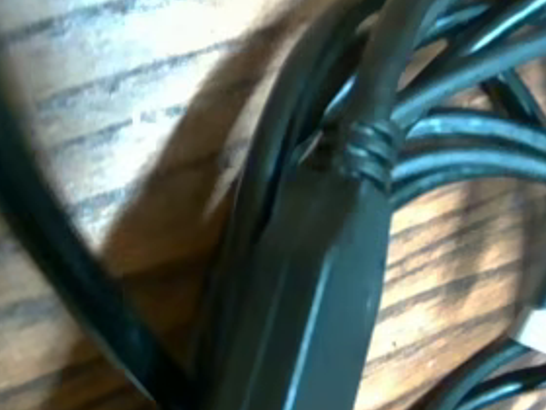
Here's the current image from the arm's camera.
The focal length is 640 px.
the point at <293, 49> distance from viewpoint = 90 millimetres.
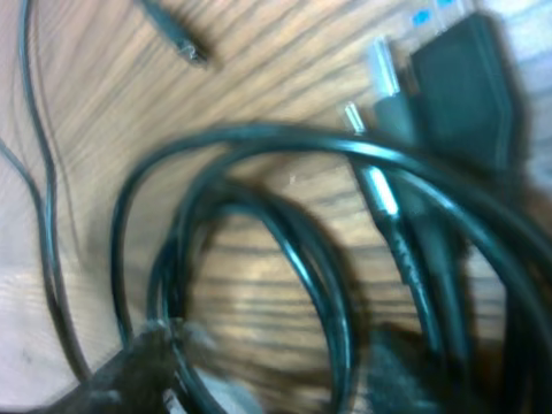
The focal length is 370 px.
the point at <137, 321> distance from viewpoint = 184 millimetres.
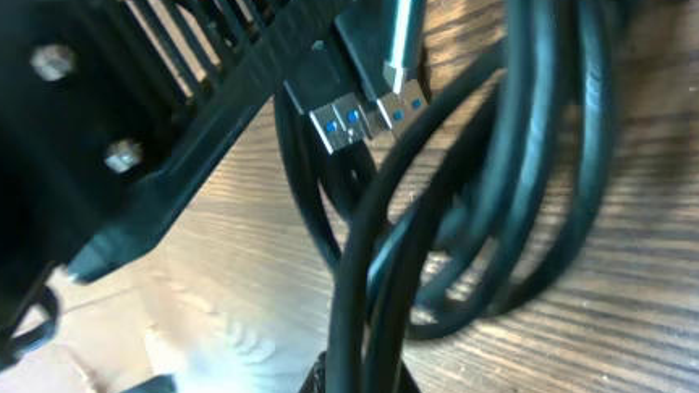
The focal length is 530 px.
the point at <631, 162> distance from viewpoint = 96 millimetres.
